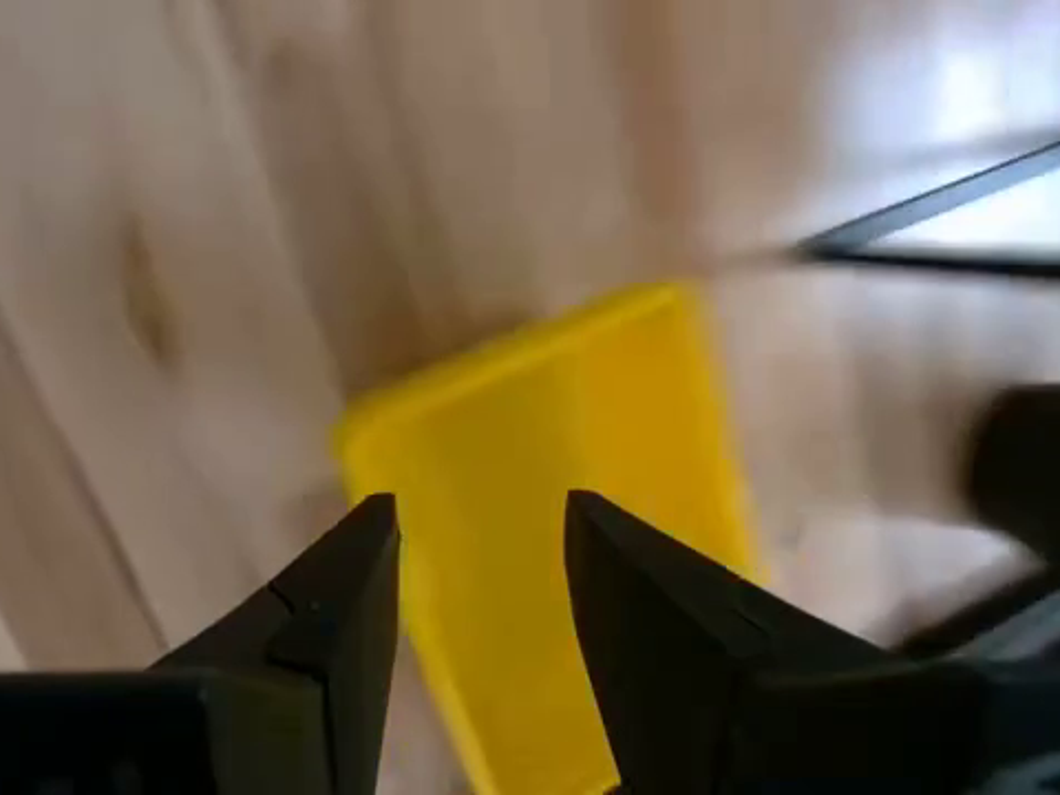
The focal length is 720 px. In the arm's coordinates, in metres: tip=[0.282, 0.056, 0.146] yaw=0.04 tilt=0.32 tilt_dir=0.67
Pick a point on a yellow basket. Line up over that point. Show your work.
Yellow basket: pixel (577, 407)
Where the gripper would land: (350, 379)
Gap right in the image ≈ 0.087 m
Gap up in the image ≈ -0.012 m
Image right, in the arm's axes = (cos(yaw), sin(yaw)) = (cos(0.04), sin(0.04)) = (0.999, 0.040)
Image up, in the arm's axes = (-sin(yaw), cos(yaw)) = (-0.040, 0.999)
Move = gap right * image right + gap up * image up = 0.087 * (0.999, 0.040) + (-0.012) * (-0.040, 0.999) = (0.087, -0.009) m
Target = tip + move = (0.282, 0.056) + (0.087, -0.009) = (0.369, 0.047) m
Distance to move = sqrt(0.087^2 + (-0.009)^2) = 0.087 m
Already lined up (within 0.02 m)? 0.087 >= 0.02, so no
